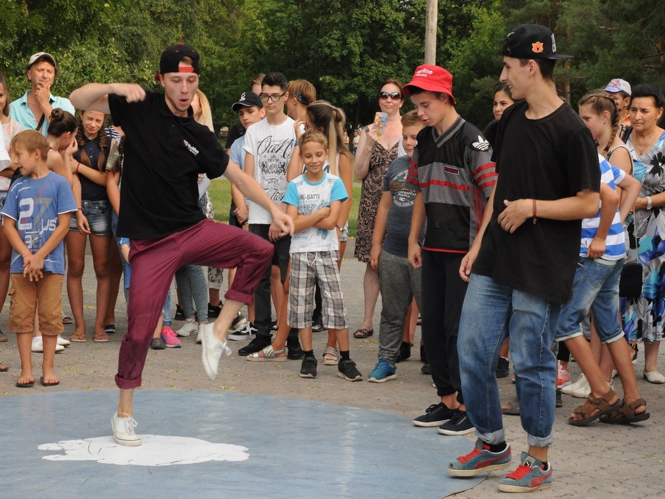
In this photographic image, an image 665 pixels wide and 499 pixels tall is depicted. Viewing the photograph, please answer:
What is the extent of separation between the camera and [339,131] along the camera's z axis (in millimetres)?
8359

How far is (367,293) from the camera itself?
8.91 metres

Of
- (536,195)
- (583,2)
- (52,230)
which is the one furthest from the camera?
(583,2)

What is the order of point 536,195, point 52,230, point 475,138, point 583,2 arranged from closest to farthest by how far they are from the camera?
point 536,195
point 475,138
point 52,230
point 583,2

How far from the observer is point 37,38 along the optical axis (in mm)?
14555

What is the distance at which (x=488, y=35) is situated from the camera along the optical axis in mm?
54406

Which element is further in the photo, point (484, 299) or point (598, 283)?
point (598, 283)

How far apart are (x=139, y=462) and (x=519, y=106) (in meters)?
2.79

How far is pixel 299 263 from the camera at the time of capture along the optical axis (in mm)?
7387

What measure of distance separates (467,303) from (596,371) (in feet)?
5.80

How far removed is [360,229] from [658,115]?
3027 millimetres

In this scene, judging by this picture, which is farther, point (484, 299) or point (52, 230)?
point (52, 230)

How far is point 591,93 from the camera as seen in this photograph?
6359 mm

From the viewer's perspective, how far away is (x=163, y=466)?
4789 millimetres

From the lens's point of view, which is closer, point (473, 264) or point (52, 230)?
point (473, 264)

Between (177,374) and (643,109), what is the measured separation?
14.2 feet

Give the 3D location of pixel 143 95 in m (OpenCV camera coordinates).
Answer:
(-1.09, -0.89, 5.11)

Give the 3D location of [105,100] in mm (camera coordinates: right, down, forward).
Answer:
(-1310, -860, 5141)

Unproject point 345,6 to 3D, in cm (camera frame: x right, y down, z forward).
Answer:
(90, -1634, 5997)

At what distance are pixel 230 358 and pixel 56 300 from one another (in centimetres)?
178

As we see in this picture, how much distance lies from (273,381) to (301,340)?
47cm

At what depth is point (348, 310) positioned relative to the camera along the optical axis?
10.5 m

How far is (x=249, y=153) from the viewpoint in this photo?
27.9 feet
